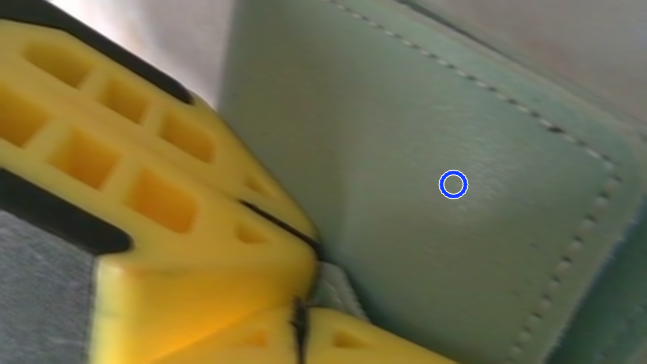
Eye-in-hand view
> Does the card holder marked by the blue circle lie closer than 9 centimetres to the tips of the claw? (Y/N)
Y
